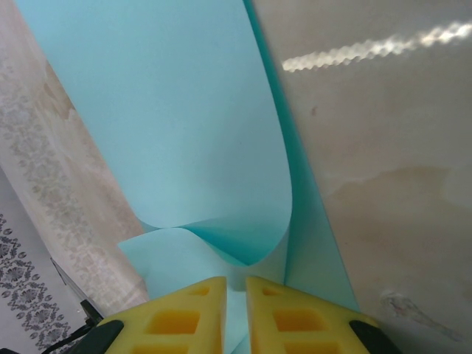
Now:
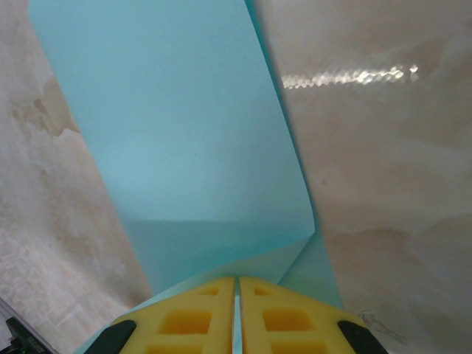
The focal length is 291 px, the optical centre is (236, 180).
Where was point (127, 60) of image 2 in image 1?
[91, 10]
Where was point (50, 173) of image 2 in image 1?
[72, 159]
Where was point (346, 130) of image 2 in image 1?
[331, 21]
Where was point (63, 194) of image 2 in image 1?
[85, 178]
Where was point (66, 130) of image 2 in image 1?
[71, 110]
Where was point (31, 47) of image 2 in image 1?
[26, 27]
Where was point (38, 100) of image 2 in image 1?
[46, 84]
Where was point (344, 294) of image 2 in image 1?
[364, 270]
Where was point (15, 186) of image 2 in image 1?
[55, 176]
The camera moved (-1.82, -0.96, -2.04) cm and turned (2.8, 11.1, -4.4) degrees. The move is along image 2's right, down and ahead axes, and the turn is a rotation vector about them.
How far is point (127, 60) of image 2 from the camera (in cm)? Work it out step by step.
In image 1: (91, 10)
Lens distortion: small
With the camera's turn undone = (91, 10) rotated by (-2.8, -11.1, 4.4) degrees = (33, -4)
Parallax in x = 33 − 127 = -94 px
Pixels from centre = 33 − 236 = -203 px
Depth = (focal length × move right − pixels from centre × move ahead) ÷ parallax = (291 × (-1.82) − (-203) × (-2.04)) ÷ (-94) = (-529.62 − 414.12) ÷ (-94) = -943.74 ÷ (-94) = 10.0 cm
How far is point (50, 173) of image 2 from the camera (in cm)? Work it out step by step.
In image 1: (72, 159)
Lens distortion: small
With the camera's turn undone = (72, 159) rotated by (-2.8, -11.1, 4.4) degrees = (-10, 155)
Parallax in x = -10 − 50 = -60 px
Pixels from centre = -10 − 236 = -246 px
Depth = (focal length × move right − pixels from centre × move ahead) ÷ parallax = (291 × (-1.82) − (-246) × (-2.04)) ÷ (-60) = (-529.62 − 501.84) ÷ (-60) = -1031.46 ÷ (-60) = 17.2 cm
